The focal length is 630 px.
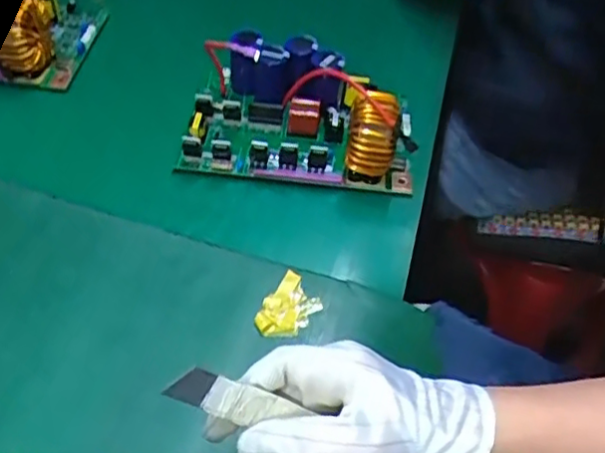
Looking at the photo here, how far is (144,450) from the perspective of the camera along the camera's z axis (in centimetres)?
37.7

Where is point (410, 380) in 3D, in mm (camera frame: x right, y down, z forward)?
(59, 85, 348)

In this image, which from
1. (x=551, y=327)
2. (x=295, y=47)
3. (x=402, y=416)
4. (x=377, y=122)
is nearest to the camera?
(x=402, y=416)

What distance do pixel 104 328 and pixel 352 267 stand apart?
180 millimetres

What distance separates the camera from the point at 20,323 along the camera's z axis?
1.322ft

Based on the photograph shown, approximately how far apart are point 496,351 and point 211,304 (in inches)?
11.30

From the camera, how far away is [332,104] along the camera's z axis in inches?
21.13

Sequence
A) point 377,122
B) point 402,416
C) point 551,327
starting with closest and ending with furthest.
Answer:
point 402,416
point 377,122
point 551,327

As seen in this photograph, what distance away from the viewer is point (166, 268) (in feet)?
1.444

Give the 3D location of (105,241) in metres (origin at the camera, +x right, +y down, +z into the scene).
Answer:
(-0.143, 0.011, 0.455)

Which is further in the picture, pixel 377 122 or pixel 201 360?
pixel 377 122

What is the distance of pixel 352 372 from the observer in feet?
1.072

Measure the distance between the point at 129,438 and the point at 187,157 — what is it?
0.748 ft

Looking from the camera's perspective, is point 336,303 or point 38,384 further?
point 336,303

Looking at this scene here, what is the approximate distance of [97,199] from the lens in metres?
0.490

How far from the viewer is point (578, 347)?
3.679 feet

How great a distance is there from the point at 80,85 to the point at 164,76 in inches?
3.18

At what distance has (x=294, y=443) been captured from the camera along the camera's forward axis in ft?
1.035

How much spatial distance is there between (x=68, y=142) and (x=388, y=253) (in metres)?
0.285

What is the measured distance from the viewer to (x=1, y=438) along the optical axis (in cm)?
36.2

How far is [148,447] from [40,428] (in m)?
0.064

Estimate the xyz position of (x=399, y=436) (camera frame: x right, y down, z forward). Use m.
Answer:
(0.049, 0.108, 0.325)
